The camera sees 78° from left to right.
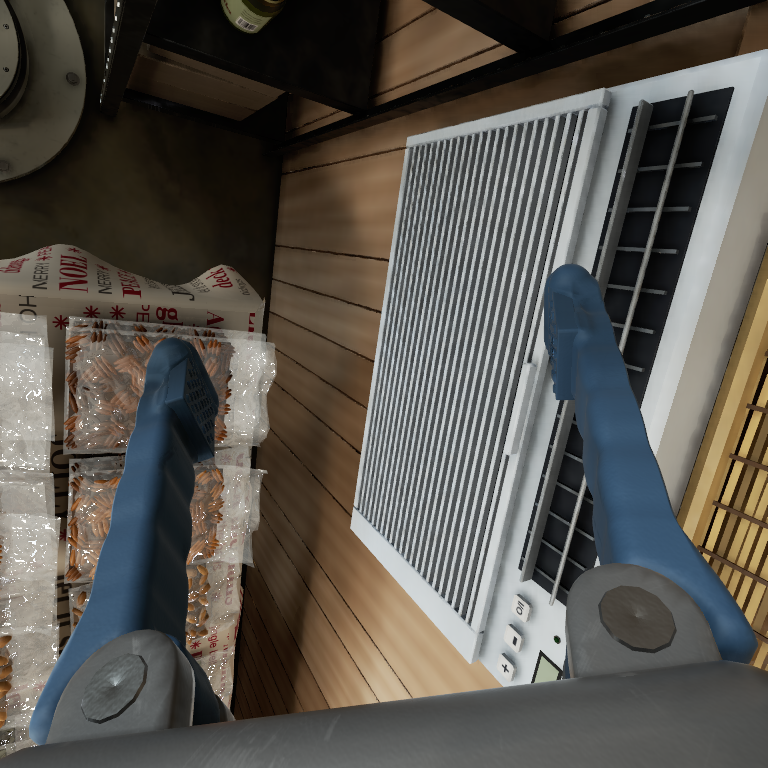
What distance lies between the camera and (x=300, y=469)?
1.27 m

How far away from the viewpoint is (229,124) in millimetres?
1178

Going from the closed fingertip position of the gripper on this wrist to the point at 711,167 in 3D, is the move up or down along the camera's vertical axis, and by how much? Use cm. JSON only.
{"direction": "up", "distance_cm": 15.1}

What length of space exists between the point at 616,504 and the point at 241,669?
205.0 cm

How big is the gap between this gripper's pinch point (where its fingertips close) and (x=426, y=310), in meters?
0.48

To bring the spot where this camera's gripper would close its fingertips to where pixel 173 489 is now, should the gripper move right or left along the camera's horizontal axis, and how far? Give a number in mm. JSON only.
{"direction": "left", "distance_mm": 49}

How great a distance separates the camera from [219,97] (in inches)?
40.07

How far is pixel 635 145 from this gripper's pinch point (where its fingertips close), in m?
0.36

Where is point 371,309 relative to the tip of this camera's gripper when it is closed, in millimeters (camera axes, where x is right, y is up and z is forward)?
(-21, 135, 785)

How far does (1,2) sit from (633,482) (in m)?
1.33

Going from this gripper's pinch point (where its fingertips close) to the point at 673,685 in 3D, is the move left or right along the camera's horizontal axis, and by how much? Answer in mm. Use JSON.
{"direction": "right", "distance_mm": 35}

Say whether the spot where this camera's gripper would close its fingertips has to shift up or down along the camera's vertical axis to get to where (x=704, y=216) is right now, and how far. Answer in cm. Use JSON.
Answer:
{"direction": "up", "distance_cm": 11.4}

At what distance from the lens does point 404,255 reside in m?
0.68

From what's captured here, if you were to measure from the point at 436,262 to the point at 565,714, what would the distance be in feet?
2.01

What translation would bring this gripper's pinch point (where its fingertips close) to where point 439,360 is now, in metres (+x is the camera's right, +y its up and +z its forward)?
(0.077, 0.014, 0.438)

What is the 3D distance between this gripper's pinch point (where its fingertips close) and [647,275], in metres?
0.33

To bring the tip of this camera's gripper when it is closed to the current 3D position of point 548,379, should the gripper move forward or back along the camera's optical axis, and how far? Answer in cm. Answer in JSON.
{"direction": "forward", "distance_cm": 31.7}

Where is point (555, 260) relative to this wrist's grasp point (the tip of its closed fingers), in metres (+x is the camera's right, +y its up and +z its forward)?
(0.173, 0.104, 0.286)

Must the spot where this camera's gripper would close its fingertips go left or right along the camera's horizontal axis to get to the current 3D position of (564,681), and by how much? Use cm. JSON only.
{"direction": "right", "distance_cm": 2.5}

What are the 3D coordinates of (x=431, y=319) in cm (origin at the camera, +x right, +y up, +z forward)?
(6.4, 8.7, 63.4)
